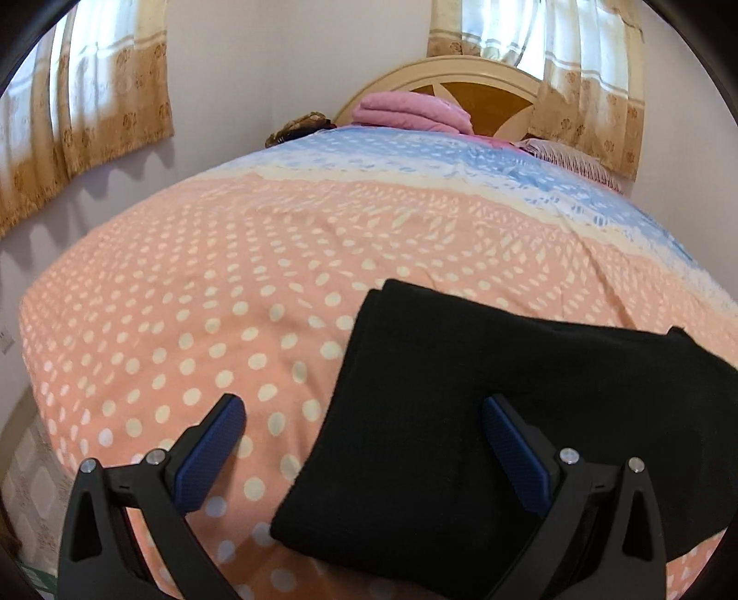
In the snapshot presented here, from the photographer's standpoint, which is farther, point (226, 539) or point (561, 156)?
point (561, 156)

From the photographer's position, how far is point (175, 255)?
207 millimetres

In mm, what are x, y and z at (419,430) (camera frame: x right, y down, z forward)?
(20, 40, 90)

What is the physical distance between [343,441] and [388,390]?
0.081 ft

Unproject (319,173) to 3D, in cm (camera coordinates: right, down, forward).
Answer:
(-6.5, -22.2, 39.9)

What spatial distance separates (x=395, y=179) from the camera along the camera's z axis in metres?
0.373

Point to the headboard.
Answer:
[479,79]

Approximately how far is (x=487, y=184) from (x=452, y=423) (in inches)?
16.95

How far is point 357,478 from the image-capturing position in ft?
0.258

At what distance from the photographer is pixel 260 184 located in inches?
14.03

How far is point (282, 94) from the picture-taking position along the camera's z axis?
1539 mm

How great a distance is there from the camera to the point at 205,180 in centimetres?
40.8

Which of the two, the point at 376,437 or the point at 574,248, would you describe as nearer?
the point at 376,437

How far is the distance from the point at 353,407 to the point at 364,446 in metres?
0.015

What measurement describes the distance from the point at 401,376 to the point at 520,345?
0.178 feet

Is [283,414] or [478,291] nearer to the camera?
[283,414]

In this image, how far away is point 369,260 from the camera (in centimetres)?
20.1

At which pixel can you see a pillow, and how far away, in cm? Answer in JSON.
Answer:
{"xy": [567, 157], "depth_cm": 99.6}

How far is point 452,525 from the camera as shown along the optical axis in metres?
0.067
